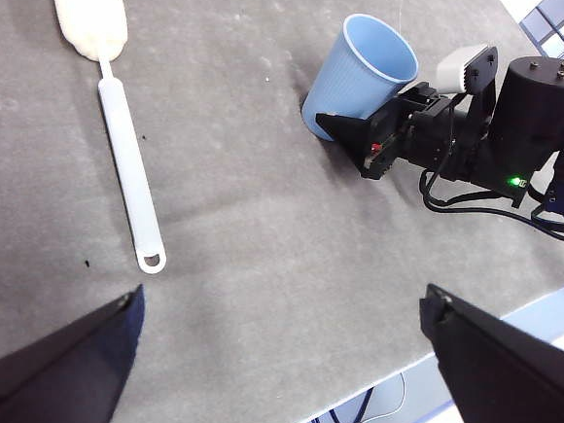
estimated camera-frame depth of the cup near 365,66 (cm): 35.8
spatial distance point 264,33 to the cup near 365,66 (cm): 19.8
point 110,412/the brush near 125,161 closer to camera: point 110,412
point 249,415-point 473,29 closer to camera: point 249,415
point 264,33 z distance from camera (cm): 51.2
